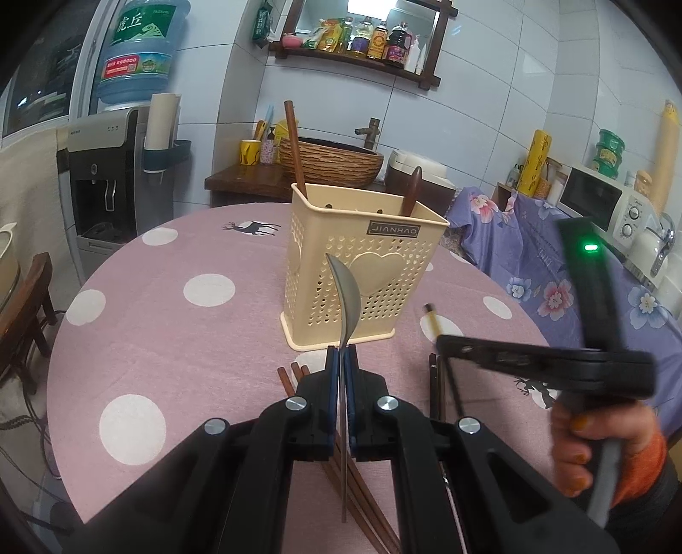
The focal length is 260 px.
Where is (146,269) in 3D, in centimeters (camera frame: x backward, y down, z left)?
(-30.0, -2.4, 28.1)

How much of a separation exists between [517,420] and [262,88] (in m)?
1.375

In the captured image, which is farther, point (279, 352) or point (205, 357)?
point (279, 352)

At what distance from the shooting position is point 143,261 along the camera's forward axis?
1.026ft

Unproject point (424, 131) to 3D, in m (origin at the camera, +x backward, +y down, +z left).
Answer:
(-1.034, -0.728, -0.392)

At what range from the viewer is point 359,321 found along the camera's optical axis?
0.899 ft

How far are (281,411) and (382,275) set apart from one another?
0.184 metres

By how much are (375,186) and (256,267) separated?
79.2 cm

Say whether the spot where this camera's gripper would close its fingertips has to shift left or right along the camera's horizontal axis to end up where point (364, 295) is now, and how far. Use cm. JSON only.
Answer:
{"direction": "right", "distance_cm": 2.2}

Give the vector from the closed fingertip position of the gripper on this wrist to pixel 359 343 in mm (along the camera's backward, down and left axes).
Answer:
(-162, 30, -21)

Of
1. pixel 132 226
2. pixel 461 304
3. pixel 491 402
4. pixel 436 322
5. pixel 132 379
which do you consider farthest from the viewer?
pixel 132 226

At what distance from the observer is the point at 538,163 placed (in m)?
0.870

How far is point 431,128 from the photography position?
1.024 meters

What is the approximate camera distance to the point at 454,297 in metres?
0.429

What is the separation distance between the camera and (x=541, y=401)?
257 millimetres

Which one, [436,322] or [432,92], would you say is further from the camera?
[432,92]

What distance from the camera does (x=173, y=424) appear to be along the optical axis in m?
0.160

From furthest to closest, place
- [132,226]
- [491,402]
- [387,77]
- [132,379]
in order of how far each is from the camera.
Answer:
[387,77] → [132,226] → [491,402] → [132,379]

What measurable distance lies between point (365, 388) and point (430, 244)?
0.612ft

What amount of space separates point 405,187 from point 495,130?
2.670ft

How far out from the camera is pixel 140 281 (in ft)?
0.914

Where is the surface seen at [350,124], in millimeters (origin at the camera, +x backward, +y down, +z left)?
(-1020, -733, -41)

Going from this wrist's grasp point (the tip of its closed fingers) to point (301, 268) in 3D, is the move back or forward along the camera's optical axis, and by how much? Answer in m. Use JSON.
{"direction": "forward", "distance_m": 0.081}

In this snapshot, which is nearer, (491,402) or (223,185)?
(491,402)

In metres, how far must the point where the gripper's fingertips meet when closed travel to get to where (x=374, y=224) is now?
0.110

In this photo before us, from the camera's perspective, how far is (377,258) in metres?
0.223

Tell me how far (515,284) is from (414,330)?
853mm
